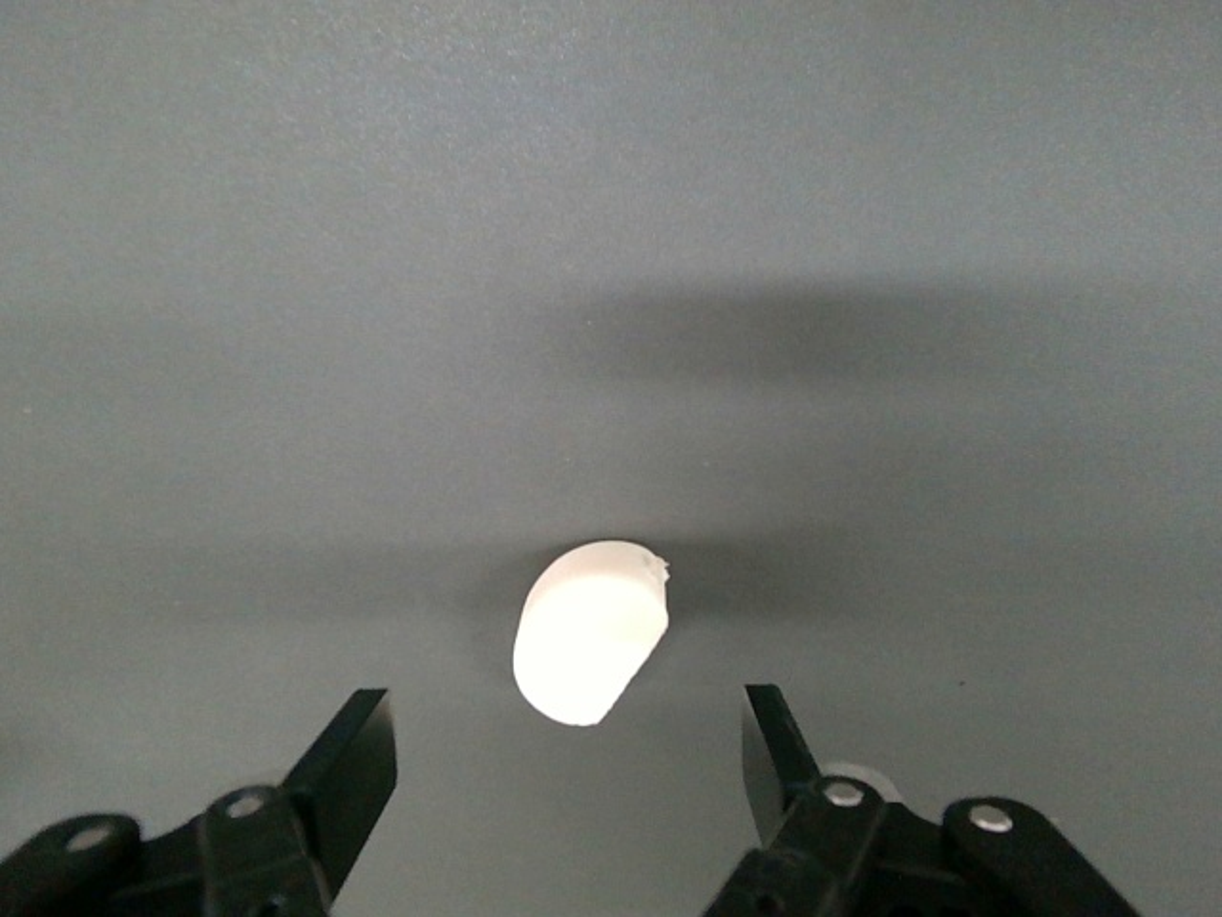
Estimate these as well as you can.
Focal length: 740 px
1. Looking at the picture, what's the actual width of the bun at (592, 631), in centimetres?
That'd be about 4.7 cm.
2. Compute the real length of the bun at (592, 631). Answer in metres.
It comes to about 0.067 m.
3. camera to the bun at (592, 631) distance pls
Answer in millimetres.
It's about 248 mm away.
